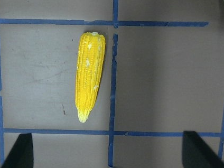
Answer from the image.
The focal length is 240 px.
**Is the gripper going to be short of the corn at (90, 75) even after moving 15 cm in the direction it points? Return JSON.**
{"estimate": true}

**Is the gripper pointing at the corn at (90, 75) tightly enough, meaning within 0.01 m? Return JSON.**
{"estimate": false}

